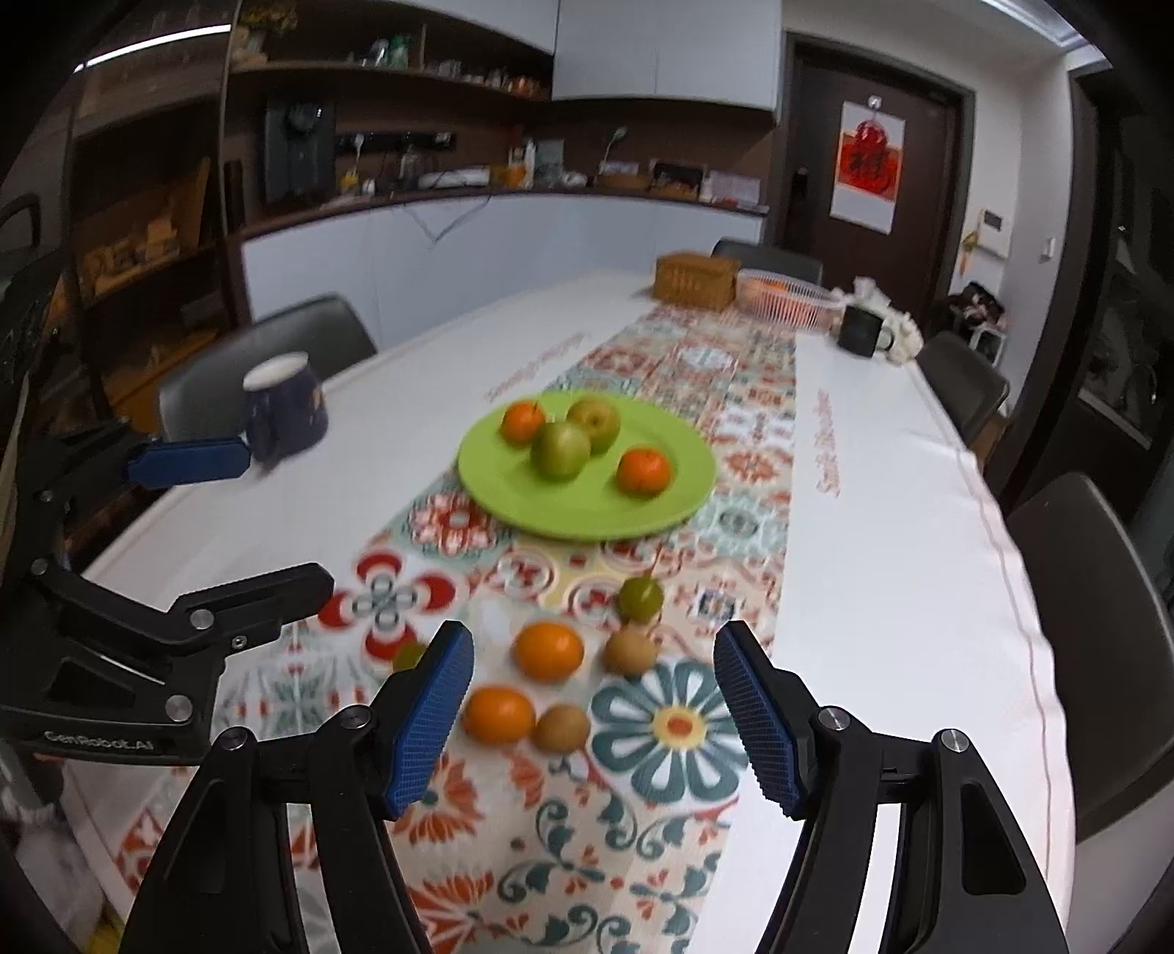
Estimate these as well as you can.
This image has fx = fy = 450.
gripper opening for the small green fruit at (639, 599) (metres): 0.028
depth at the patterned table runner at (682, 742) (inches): 8.4
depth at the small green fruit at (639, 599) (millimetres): 263
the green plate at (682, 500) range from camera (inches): 13.4
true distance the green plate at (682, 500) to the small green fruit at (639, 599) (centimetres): 10.6
